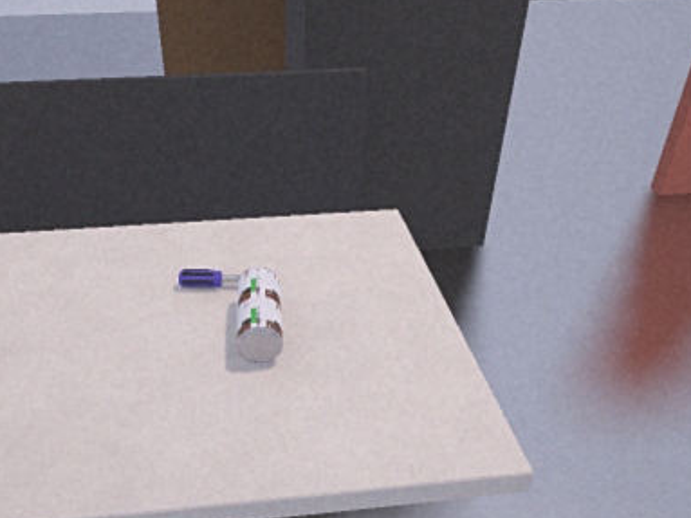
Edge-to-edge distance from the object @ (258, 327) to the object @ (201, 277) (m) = 0.026 m
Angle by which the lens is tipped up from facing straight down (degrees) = 58°
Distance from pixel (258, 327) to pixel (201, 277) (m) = 0.178 m
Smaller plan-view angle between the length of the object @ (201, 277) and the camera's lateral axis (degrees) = 2°
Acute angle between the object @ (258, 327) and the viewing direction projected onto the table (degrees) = 8°
